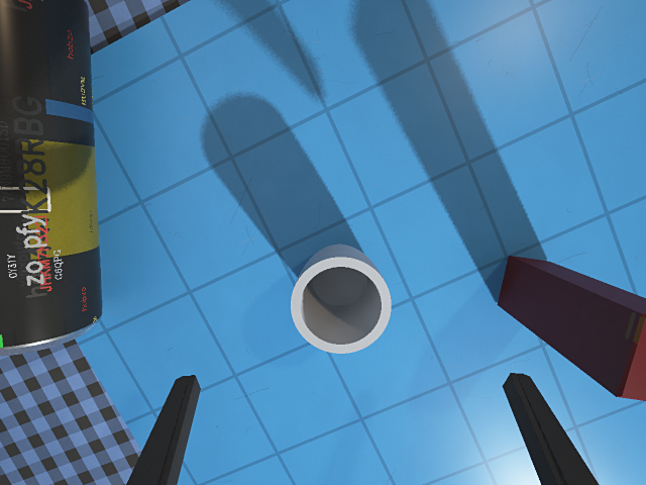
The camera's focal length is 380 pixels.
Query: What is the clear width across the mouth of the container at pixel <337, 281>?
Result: 2.9 cm
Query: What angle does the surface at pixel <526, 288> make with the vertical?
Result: 0°
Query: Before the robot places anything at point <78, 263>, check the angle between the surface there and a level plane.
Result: 79°
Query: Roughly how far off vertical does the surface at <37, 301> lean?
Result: 43°
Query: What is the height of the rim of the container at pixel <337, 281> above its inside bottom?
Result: 3.7 cm
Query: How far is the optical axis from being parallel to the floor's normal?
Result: 10°
